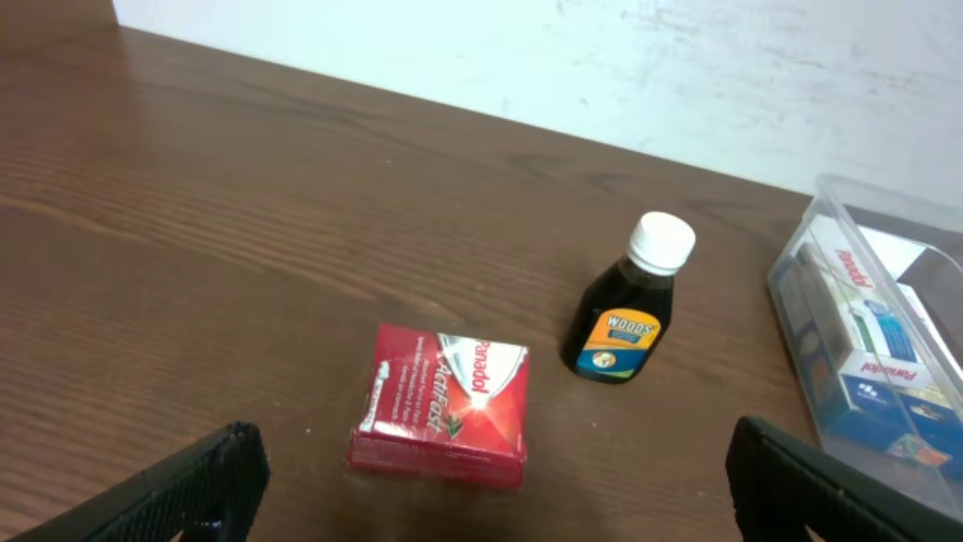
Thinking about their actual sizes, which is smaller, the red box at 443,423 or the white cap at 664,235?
The white cap.
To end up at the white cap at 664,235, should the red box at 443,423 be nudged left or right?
Right.
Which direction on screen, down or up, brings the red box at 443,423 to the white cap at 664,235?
Up.
